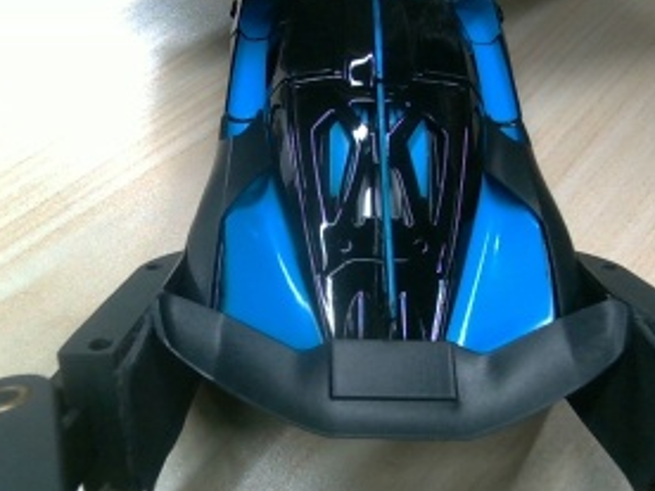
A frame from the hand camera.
range to the glossy blue-and-black toy car at (380,181) (millimetres):
81
range to the spot at (314,397) (millimetres):
62
range to the spot at (556,425) (millimetres):
99
